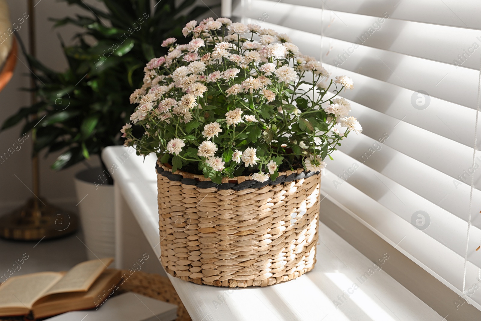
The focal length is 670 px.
How big is the white plant pot along its longest side in cm? Roughly is fine. Don't use digits.
twenty-three centimetres
How far is the potted chrysanthemum plant at [238, 150] from where the picture was taken in cm? Roughly is fine. Don't use digits.
eighty-five centimetres
How much does the wicker basket planter measure along its longest side in cm? Roughly is fine. Don't use digits.
twenty-one centimetres
For my lab report, what is the width of the potted chrysanthemum plant at [238, 150] in cm? Roughly is fine. Don't use digits.
thirty-one centimetres
